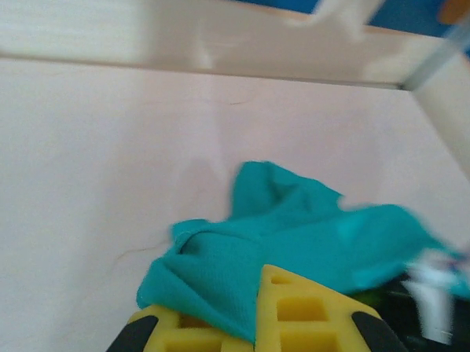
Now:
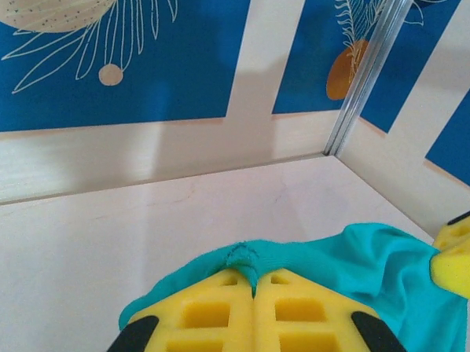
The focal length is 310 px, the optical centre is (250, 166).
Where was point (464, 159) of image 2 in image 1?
out of view
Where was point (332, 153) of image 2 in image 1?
[408, 88]
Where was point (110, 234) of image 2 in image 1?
[164, 124]
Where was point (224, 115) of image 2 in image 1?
[309, 12]
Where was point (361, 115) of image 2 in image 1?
[467, 53]
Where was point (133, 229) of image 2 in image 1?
[188, 125]
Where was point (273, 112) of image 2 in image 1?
[367, 23]
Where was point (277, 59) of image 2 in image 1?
out of view
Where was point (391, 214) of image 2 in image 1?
[456, 174]
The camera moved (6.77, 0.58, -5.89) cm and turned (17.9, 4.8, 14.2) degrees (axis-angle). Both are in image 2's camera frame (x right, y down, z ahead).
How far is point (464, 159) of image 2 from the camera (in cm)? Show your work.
Match in image 1: out of view, so can't triangulate
Estimated depth ≈ 66.3 cm
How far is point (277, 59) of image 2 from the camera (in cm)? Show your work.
Match in image 1: out of view, so can't triangulate
Estimated depth ≈ 63.5 cm
